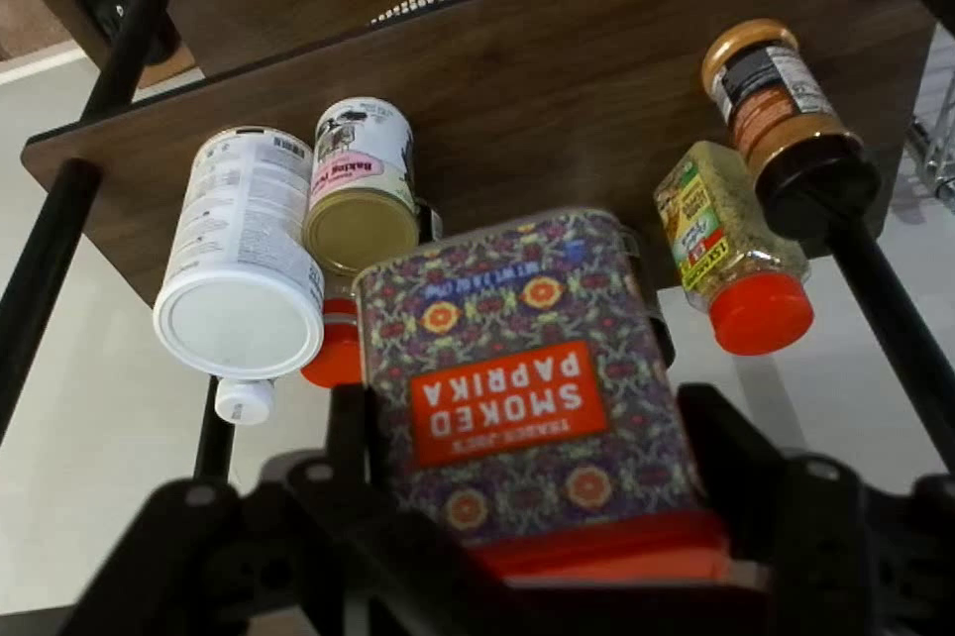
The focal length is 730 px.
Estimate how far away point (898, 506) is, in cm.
12.2
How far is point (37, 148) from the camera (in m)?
0.506
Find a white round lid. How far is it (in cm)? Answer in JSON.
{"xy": [236, 315], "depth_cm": 44.0}
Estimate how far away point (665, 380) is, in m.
0.140
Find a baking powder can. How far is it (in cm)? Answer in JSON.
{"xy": [360, 224], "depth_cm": 43.6}
